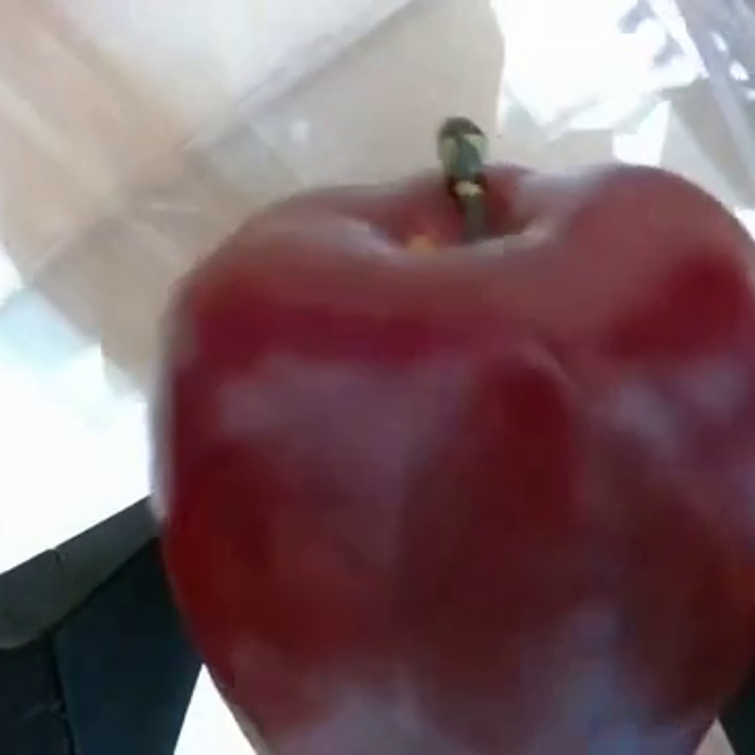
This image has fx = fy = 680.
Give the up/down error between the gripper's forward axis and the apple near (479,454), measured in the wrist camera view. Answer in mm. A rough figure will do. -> up by 29
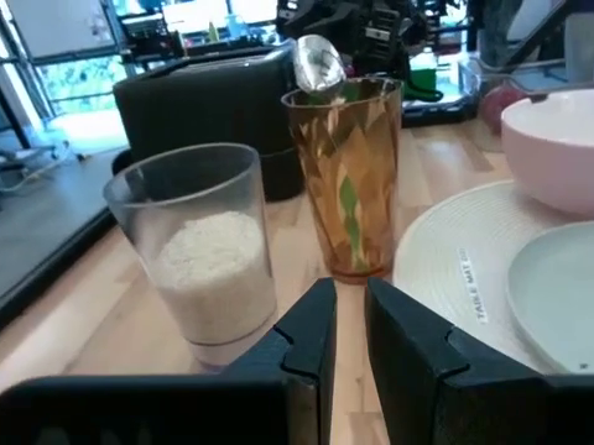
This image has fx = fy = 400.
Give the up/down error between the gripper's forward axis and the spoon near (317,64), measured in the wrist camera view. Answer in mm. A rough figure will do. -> up by 68
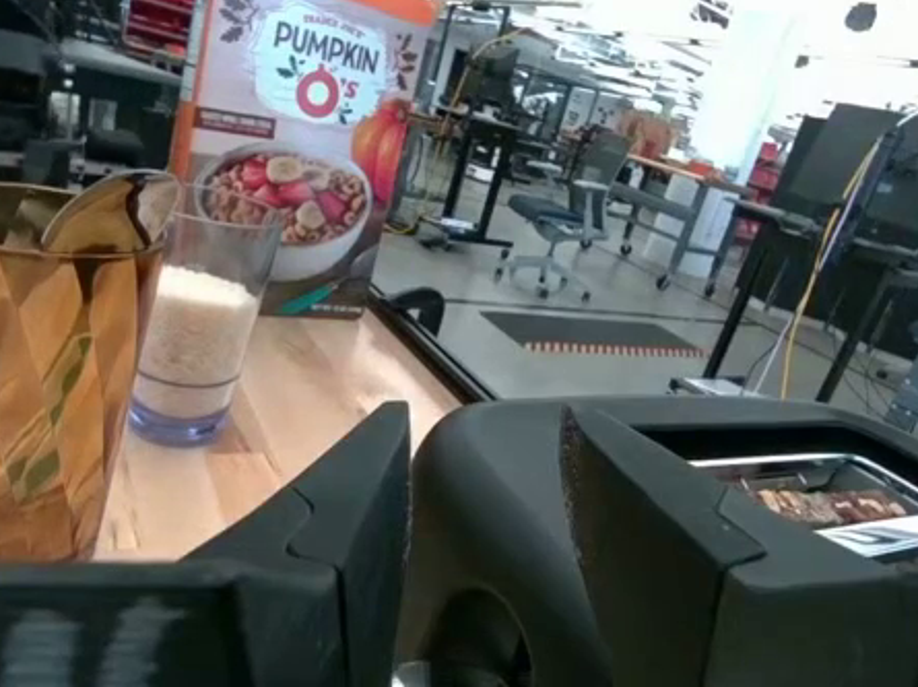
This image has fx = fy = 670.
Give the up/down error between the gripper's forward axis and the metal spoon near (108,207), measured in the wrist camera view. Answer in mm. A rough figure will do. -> up by 7
